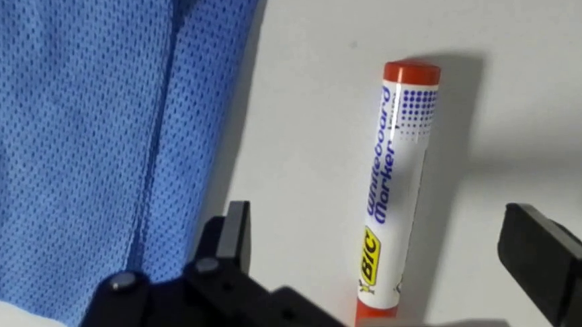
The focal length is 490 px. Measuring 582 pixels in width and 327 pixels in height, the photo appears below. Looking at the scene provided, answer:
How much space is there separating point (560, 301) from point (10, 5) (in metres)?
0.217

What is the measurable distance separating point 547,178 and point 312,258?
10.2cm

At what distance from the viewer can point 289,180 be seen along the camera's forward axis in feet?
0.694

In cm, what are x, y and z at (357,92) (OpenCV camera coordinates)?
(2.7, -2.8, 19.6)

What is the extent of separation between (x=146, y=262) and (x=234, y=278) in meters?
0.136

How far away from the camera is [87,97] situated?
0.208 meters

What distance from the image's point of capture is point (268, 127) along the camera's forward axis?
8.13 inches

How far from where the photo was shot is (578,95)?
0.184m

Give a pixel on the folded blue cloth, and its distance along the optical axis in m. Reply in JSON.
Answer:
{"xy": [48, 109], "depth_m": 0.213}

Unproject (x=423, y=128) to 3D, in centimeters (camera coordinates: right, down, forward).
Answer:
(4.8, -1.3, 17.8)

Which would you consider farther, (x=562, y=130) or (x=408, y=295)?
(x=408, y=295)

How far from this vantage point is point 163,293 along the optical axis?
0.114 meters

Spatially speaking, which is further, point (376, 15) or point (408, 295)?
point (408, 295)

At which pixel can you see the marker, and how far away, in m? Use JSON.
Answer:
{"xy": [394, 189], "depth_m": 0.184}

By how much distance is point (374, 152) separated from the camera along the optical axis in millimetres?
189

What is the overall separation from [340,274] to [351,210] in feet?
0.103

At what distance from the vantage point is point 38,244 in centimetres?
23.6

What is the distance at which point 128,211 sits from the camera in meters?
0.223
